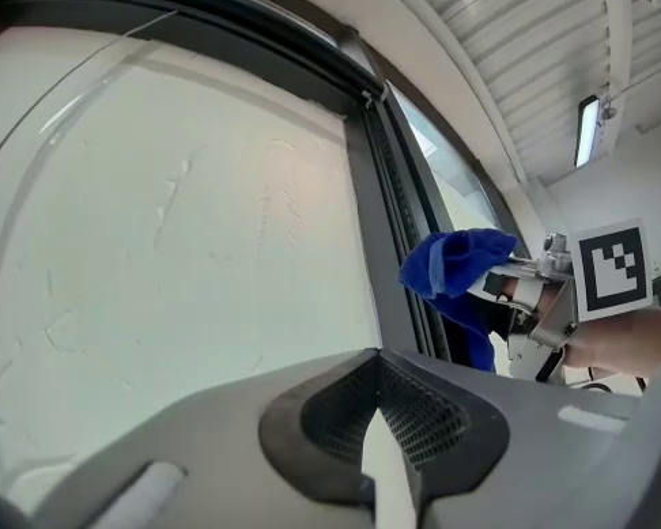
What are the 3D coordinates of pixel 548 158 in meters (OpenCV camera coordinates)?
(2.797, -1.418, 1.553)

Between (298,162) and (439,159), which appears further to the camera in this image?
(439,159)

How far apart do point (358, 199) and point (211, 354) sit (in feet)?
0.909

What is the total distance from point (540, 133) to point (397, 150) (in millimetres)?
2691

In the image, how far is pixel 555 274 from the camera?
95 millimetres

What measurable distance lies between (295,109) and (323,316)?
13.87 inches

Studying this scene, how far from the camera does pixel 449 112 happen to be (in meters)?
1.109

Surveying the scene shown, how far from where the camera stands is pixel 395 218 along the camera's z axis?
25.6 centimetres

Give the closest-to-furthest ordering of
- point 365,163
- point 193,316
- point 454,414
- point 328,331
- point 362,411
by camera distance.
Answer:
point 454,414 < point 362,411 < point 193,316 < point 328,331 < point 365,163

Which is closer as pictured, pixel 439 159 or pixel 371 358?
pixel 371 358

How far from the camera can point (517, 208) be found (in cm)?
190.0

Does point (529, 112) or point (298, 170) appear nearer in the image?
point (298, 170)

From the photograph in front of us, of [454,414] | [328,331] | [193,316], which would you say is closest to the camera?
[454,414]

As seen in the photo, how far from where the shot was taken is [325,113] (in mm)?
371

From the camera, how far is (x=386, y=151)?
29.0 centimetres

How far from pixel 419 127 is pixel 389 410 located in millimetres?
1565

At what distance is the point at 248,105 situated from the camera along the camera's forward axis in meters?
0.262

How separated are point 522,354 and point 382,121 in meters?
0.391

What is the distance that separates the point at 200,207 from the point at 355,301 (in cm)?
19.6

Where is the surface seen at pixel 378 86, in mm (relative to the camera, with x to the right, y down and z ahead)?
(79, -355, 320)

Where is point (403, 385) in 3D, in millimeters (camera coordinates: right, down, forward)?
(31, 56, 82)

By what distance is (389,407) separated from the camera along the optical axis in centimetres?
9.3

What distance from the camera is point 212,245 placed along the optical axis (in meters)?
0.183
